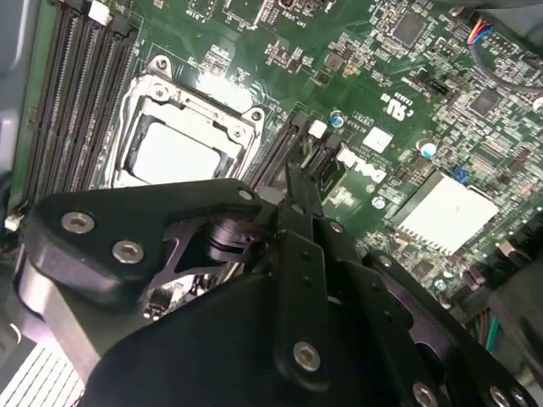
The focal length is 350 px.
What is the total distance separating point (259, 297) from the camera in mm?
81

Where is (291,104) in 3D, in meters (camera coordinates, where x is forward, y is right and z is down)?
(0.190, 0.011, -0.054)

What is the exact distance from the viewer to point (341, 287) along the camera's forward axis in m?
0.10

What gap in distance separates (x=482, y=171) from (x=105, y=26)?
0.712 feet

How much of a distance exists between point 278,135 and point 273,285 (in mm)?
129

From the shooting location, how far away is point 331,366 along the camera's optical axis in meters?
0.06

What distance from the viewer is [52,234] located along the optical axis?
0.215ft

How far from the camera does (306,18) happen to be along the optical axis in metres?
0.17

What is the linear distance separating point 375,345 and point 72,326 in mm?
61

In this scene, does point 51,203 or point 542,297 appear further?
point 542,297

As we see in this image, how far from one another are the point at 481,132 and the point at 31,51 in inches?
9.64

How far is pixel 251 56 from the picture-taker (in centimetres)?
17.8

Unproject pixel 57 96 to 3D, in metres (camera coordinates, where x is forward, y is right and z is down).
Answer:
(0.191, -0.118, -0.059)

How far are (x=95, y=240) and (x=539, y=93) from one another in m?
0.22

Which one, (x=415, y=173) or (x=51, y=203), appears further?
(x=415, y=173)

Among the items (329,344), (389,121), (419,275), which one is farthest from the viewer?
(419,275)

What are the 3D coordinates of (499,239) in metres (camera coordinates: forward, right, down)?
(0.231, 0.152, 0.024)

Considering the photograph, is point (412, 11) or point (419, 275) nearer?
point (412, 11)

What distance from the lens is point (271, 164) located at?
20.8 centimetres

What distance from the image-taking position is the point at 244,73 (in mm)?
182

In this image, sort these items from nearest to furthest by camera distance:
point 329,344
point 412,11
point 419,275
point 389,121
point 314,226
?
point 329,344 < point 314,226 < point 412,11 < point 389,121 < point 419,275

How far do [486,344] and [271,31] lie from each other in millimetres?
233

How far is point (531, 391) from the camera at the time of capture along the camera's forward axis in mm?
201
